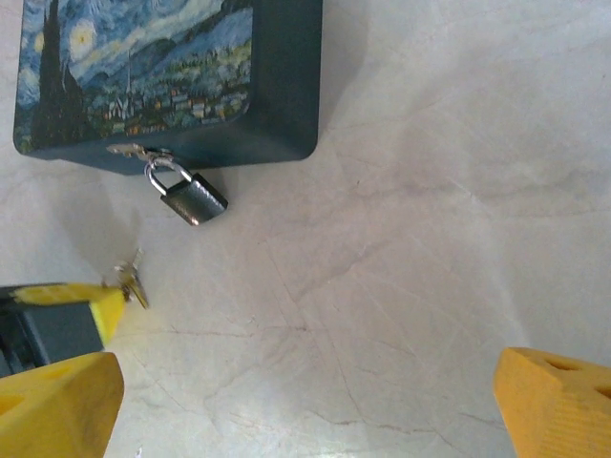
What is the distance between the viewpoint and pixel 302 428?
212 mm

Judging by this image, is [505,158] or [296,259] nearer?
[505,158]

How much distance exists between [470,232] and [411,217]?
0.029 m

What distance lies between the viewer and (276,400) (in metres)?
0.220

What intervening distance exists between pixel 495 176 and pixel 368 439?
149mm

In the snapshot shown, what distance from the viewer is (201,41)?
167 mm

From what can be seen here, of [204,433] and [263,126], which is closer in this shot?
[263,126]

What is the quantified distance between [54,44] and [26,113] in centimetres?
4.4

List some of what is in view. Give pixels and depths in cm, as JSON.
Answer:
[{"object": "starry night", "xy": [144, 77], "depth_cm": 18.1}, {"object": "small grey padlock", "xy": [193, 199], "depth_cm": 22.8}]

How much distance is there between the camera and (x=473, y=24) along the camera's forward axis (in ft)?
0.624

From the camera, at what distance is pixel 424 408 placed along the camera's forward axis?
0.185 m

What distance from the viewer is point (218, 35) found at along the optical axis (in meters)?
0.163

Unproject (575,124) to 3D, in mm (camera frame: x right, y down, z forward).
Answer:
(124, -48, 168)

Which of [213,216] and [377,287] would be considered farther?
[213,216]

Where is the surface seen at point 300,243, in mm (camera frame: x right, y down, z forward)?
(0, 8, 222)

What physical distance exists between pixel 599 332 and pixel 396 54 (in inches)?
6.53

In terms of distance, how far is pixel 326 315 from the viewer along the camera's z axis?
0.692 ft

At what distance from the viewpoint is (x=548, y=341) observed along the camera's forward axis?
6.53 inches
